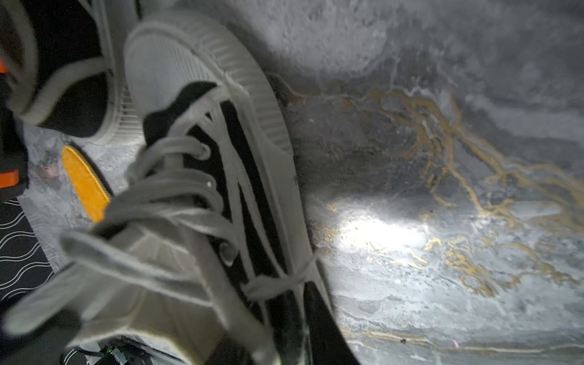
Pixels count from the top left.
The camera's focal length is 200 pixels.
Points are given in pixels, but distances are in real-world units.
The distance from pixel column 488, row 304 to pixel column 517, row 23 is 129 millimeters.
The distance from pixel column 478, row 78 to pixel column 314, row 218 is 110 millimeters.
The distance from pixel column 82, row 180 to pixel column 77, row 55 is 207 millimeters.
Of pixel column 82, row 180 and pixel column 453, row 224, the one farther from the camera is pixel column 82, row 180.
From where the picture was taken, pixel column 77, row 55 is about 138 millimeters away.
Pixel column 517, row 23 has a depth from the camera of 84 millimeters.
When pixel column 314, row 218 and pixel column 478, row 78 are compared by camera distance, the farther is pixel column 314, row 218.
